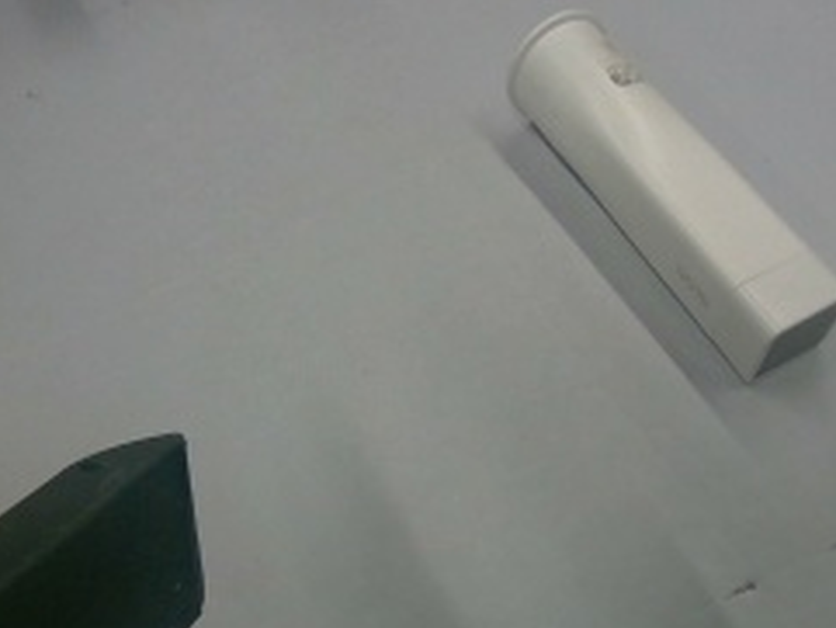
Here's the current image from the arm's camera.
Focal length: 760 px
Check whether the width of the tube at pixel (674, 192) is under 3.6 centimeters.
yes
Distance of the tube at pixel (674, 192) from the lens (centimetres)? Leave out the unit.
14.6
